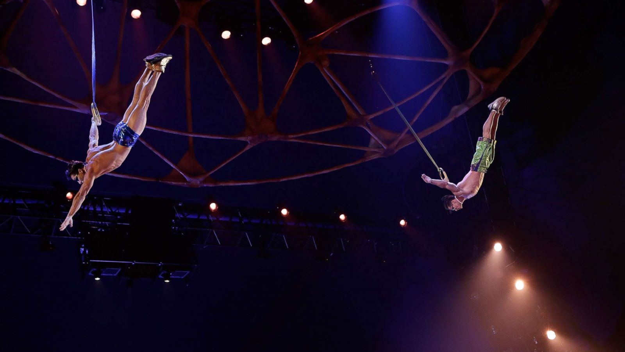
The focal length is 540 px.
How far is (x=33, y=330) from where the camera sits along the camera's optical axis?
11078mm

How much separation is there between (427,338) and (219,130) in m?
7.93

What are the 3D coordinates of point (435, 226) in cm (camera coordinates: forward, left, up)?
(1411, -320, -132)

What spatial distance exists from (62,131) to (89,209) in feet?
6.17

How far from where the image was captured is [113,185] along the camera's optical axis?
40.7ft

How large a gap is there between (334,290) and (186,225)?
4558 mm

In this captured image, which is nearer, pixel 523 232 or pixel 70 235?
pixel 70 235

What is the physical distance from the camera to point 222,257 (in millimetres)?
13242

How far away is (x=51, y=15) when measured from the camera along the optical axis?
35.1 feet

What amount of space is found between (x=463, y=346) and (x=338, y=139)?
6735 mm

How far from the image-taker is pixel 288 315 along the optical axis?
13367 mm

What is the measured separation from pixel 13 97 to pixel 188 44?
2779 mm

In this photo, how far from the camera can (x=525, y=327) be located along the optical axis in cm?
1320

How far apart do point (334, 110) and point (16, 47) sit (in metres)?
7.12

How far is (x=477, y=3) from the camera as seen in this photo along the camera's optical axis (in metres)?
12.2

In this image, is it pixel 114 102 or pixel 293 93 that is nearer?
pixel 114 102

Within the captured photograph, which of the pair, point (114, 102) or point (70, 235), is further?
point (70, 235)

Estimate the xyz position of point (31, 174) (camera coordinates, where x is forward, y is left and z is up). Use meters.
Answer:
(11.60, 6.01, 0.04)

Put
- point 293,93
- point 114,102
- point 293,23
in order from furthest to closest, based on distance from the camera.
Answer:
point 293,93, point 293,23, point 114,102

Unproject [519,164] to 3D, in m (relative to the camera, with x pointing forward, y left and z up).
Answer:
(13.65, -5.21, 0.29)

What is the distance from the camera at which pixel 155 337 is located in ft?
39.2

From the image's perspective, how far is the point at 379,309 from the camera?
14562 millimetres

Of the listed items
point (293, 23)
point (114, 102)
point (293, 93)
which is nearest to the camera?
point (114, 102)
